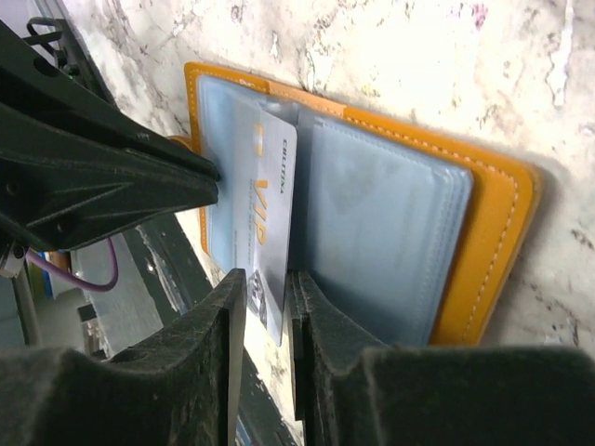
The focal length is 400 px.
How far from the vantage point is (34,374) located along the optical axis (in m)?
0.031

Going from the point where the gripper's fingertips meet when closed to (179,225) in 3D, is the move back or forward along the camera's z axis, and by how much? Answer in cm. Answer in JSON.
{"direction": "forward", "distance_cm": 12.2}

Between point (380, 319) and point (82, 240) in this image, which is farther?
point (82, 240)

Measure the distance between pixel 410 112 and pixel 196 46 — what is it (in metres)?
0.130

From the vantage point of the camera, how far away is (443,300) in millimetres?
104

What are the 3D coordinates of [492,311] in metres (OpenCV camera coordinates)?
(0.049, 0.022, 0.102)

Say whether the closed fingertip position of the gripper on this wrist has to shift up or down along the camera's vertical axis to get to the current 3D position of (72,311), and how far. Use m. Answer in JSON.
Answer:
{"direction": "down", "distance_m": 0.458}

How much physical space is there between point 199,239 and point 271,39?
0.134m

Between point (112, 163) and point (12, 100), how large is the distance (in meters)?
0.043

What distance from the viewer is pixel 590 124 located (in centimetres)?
7.7

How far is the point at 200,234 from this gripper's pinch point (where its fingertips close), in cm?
10.6

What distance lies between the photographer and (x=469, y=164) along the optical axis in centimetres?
9.2

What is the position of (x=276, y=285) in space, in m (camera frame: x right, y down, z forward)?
(-0.008, 0.024, 0.151)

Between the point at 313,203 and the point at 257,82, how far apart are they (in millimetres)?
55

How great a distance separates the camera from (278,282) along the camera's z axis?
0.149 metres

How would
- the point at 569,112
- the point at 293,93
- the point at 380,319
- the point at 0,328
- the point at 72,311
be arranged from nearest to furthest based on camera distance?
the point at 569,112, the point at 380,319, the point at 293,93, the point at 0,328, the point at 72,311

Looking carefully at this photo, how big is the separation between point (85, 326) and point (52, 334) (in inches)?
62.55

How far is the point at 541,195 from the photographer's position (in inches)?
3.38

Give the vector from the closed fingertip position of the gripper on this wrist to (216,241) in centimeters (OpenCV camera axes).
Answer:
(-3.0, -1.0, 5.3)

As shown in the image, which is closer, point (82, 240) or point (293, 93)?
point (293, 93)

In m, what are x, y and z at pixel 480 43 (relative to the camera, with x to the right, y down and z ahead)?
(0.040, -0.040, 0.090)

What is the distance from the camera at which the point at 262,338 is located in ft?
0.681

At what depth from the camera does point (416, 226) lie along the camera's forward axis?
0.102 metres

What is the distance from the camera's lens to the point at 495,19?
8.6 cm

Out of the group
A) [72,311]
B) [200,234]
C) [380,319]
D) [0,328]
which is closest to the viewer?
[380,319]

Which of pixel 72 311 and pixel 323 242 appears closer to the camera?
pixel 323 242

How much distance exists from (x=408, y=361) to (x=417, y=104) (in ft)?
0.285
